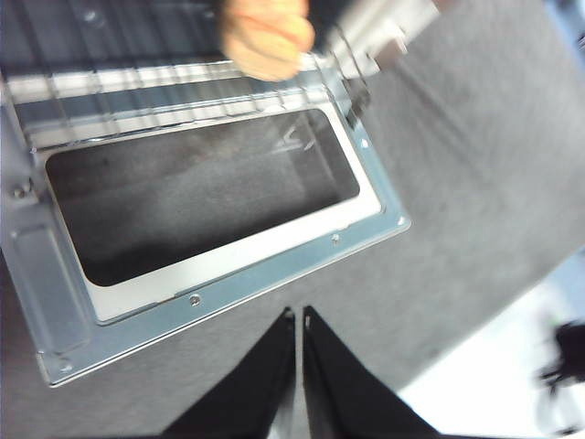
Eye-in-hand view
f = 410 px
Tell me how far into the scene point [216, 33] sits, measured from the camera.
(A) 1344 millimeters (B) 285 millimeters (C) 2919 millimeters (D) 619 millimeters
B
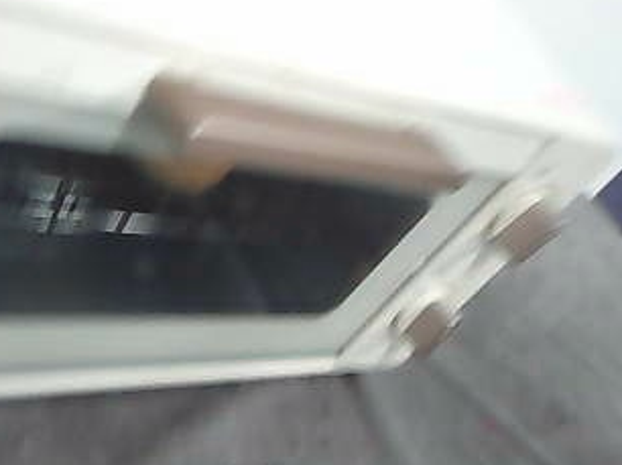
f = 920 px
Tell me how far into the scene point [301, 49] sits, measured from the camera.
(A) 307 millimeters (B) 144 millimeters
A
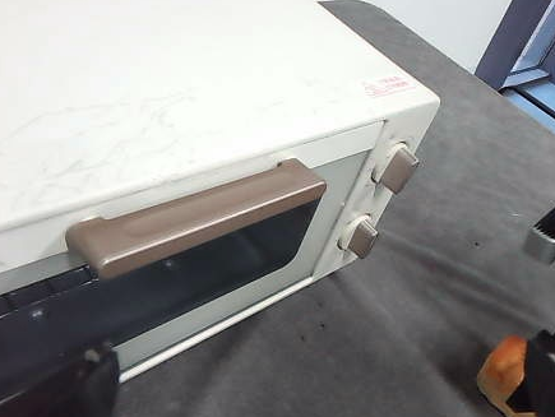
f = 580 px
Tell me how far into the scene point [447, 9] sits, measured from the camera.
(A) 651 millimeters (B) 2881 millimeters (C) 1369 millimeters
C
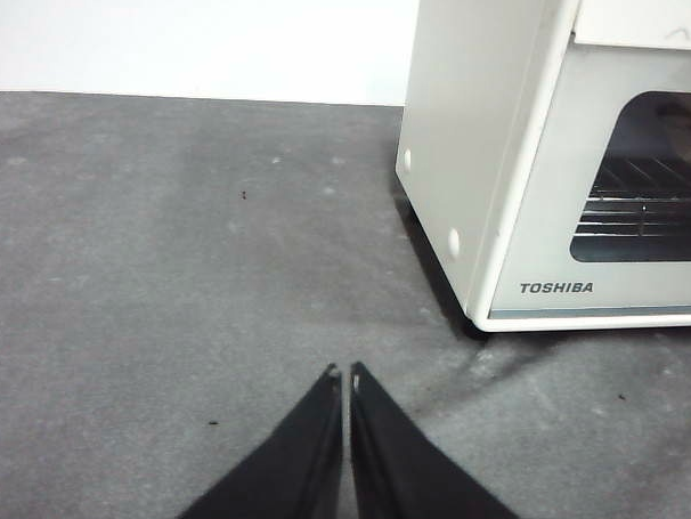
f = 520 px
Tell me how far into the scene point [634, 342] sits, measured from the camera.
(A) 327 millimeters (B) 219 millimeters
A
